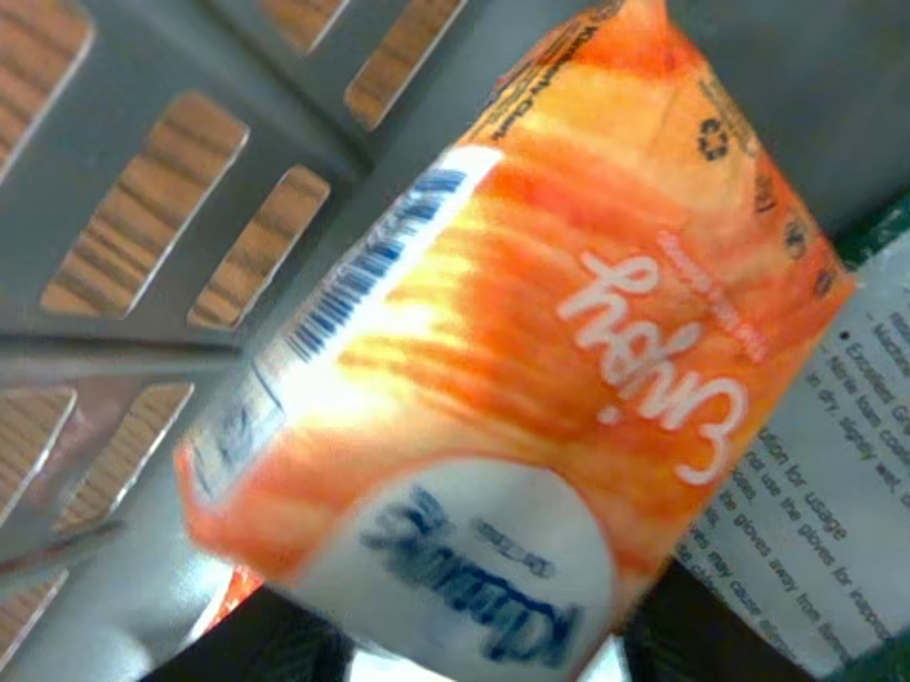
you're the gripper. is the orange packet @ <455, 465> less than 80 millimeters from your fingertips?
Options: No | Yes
Yes
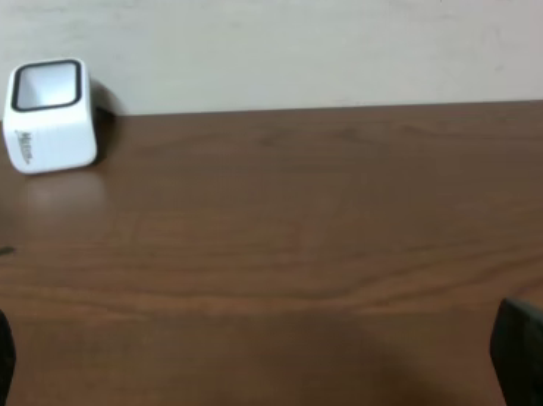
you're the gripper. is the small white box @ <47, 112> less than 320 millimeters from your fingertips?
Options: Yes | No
No
